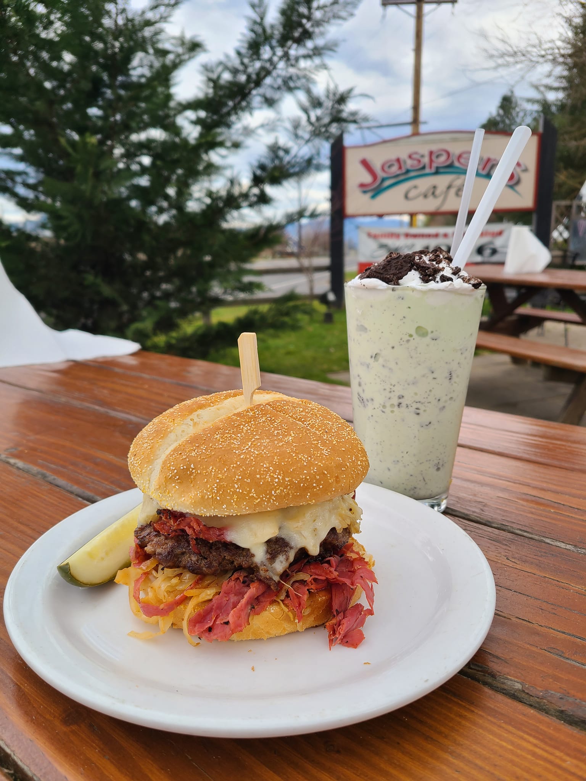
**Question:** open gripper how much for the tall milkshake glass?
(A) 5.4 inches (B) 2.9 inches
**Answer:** (B) 2.9 inches

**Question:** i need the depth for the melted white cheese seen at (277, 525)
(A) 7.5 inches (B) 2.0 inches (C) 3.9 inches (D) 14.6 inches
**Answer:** (D) 14.6 inches

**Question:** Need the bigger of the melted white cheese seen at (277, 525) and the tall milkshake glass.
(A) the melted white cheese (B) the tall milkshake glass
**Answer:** (B) the tall milkshake glass

